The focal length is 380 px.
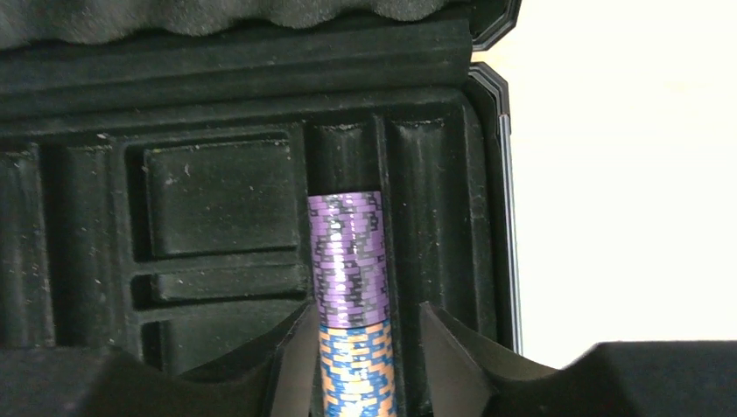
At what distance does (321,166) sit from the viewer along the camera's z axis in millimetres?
225

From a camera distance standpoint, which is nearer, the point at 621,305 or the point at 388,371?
the point at 388,371

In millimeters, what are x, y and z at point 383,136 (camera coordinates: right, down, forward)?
(9, -40, 211)

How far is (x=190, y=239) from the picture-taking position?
231mm

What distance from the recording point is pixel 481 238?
19.9cm

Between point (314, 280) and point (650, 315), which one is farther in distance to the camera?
point (650, 315)

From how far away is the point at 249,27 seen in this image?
185mm

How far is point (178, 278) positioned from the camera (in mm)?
228

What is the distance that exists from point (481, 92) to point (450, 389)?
14.9 cm

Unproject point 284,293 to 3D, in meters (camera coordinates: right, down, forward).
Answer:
(-0.049, 0.050, 0.225)

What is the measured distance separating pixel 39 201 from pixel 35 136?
3.6cm

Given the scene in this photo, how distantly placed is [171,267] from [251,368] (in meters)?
0.171

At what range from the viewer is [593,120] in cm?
23.3

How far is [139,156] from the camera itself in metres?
0.227

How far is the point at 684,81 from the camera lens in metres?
0.232

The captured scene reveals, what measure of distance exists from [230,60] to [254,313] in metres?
0.141

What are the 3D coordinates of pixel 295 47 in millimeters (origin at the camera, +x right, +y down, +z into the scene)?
(-33, -73, 174)

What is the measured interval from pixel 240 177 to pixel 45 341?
0.151 m

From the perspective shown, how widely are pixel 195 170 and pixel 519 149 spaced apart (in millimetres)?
199

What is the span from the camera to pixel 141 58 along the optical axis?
6.96 inches

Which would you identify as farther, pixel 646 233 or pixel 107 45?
pixel 646 233
